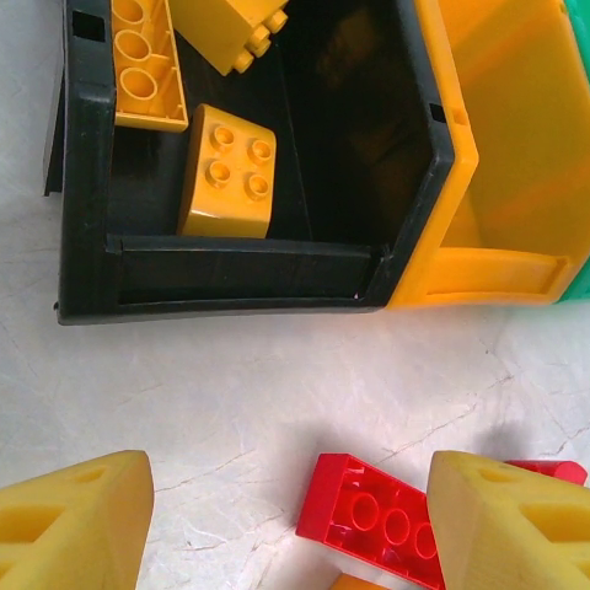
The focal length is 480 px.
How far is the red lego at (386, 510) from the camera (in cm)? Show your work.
True size ~ 3.2 cm
Endpoints: (365, 562), (399, 480)
Size in the image = sqrt((399 - 365)**2 + (562 - 480)**2) = 89 px
Distance = focal length * true size / size in the image = 480 * 3.2 / 89 = 17.3 cm
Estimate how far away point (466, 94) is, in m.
0.29
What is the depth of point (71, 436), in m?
0.15
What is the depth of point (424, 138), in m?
0.16
